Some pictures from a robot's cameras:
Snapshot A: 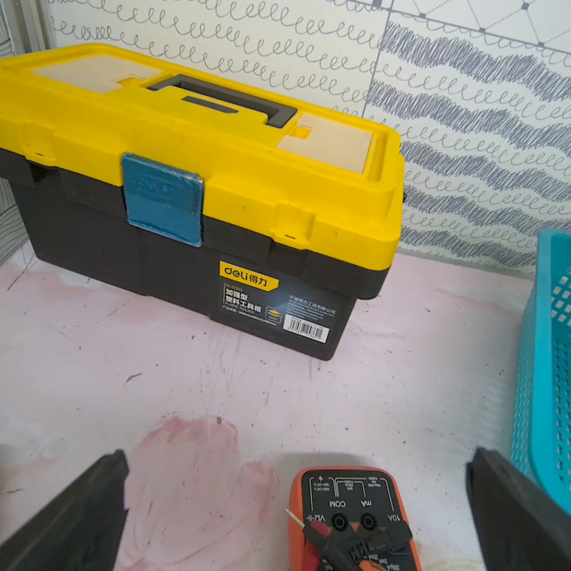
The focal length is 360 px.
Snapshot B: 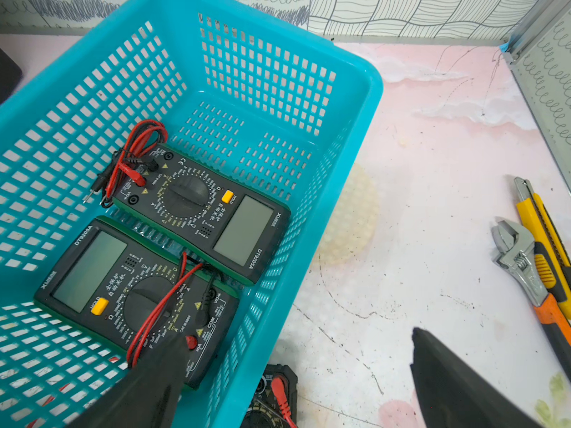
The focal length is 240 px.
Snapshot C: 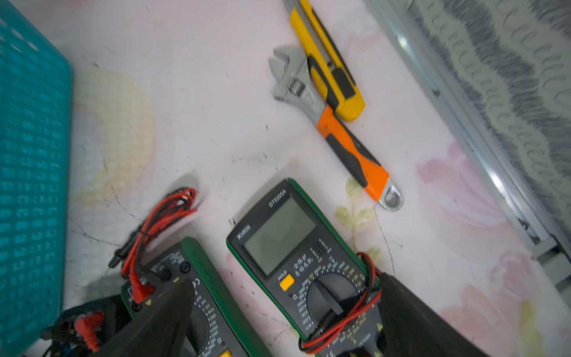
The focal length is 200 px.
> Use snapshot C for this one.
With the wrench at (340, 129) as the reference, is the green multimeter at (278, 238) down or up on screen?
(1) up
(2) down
2
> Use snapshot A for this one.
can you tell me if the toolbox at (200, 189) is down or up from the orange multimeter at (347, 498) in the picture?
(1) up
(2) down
1
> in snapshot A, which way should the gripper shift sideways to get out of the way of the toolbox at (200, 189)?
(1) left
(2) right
2
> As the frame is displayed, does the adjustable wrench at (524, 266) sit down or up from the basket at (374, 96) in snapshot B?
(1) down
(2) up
1
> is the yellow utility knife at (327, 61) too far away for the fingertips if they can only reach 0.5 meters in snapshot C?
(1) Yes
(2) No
2
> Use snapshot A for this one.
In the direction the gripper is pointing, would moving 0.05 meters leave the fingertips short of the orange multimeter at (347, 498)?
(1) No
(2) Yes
2
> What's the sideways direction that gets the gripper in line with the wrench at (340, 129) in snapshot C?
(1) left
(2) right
2
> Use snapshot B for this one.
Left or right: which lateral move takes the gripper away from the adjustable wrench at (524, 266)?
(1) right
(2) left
2
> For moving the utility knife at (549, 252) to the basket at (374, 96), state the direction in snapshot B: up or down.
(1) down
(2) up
2
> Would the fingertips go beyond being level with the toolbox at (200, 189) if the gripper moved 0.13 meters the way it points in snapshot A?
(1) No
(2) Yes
1
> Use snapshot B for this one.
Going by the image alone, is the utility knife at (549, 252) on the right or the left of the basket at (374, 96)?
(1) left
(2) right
2
